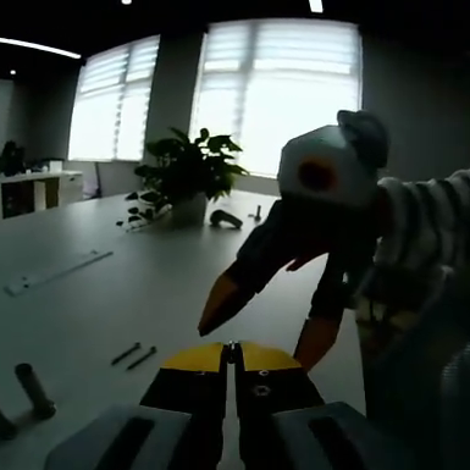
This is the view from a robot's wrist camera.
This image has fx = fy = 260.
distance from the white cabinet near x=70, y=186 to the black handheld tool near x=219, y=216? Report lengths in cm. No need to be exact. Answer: Around 260 centimetres.
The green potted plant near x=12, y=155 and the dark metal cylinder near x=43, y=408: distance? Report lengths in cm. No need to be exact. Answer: Around 370 centimetres.
